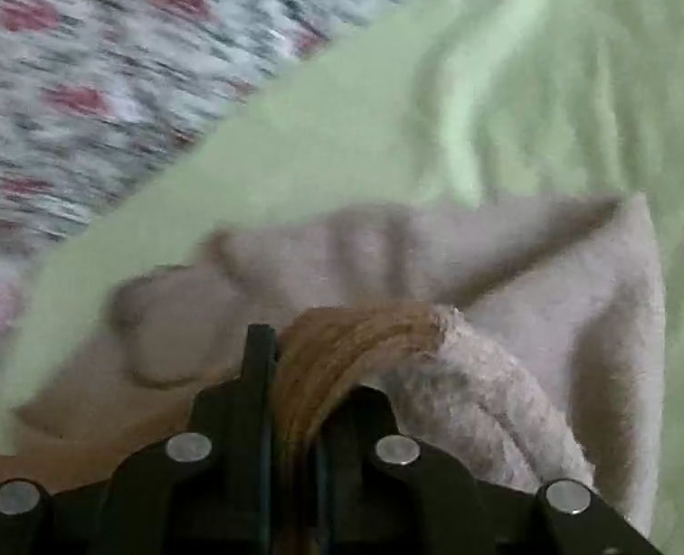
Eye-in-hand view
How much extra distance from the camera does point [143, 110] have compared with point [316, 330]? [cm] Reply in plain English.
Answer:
That's about 31.4 centimetres.
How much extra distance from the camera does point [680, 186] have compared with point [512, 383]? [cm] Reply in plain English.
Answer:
That's about 3.9 centimetres.
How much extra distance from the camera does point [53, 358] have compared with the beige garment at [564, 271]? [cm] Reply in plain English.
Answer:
That's about 28.7 centimetres.
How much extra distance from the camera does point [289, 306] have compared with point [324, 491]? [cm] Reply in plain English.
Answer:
That's about 18.3 centimetres.
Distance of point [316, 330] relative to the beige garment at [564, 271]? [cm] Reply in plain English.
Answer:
It's about 10.5 centimetres.
